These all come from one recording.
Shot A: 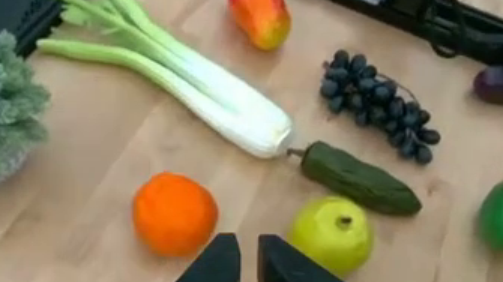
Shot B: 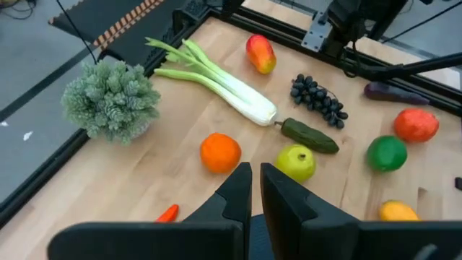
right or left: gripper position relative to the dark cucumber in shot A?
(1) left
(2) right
1
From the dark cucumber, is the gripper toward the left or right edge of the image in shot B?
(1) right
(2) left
2
